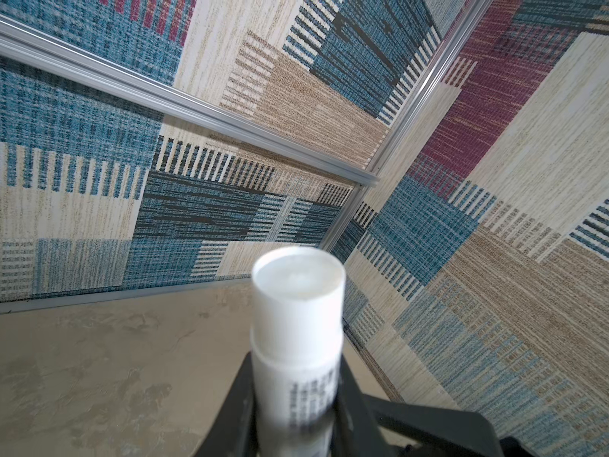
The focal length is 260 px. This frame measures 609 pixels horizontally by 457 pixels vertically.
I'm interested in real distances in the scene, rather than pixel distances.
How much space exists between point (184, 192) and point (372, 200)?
0.52m

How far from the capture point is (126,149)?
0.39m

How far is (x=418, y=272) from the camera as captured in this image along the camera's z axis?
0.68 metres

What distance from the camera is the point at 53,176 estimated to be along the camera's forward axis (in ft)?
1.16

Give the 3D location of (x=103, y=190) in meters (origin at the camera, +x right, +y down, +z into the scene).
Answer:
(-0.327, -0.057, 0.404)

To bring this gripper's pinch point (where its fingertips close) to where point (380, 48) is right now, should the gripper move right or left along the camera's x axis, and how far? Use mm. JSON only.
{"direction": "right", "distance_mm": 162}

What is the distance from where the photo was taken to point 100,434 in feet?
1.11

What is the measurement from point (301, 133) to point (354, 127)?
0.525ft

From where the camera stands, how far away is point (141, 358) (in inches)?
17.01

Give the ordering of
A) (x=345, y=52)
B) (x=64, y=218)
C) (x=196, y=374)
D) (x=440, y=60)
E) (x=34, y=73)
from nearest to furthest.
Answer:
(x=34, y=73) → (x=64, y=218) → (x=196, y=374) → (x=345, y=52) → (x=440, y=60)

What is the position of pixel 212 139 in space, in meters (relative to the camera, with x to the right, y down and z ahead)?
(-0.167, -0.152, 0.456)

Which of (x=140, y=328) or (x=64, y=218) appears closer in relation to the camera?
(x=64, y=218)

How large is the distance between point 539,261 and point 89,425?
791 millimetres

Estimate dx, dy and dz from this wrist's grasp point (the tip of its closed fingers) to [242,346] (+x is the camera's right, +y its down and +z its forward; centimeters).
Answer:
(-13.0, 18.8, 45.6)

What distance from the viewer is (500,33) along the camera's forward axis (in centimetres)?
57.2

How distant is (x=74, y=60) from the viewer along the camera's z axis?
26.2 cm

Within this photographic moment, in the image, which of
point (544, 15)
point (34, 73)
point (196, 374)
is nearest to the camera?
point (34, 73)

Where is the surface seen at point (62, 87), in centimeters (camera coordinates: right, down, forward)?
(-30.2, -16.5, 30.4)

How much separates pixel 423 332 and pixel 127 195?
71.6 centimetres

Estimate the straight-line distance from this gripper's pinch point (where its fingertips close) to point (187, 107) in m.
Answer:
0.37

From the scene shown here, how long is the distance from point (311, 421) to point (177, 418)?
44.5 cm

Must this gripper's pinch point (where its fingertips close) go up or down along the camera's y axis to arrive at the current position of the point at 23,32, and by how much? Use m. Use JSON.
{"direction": "up", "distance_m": 0.225}

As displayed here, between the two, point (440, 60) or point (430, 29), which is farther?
point (440, 60)

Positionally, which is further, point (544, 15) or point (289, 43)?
point (544, 15)

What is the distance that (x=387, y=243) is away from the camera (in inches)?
29.13

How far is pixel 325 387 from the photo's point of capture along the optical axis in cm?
6.7

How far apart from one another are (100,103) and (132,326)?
0.35 m
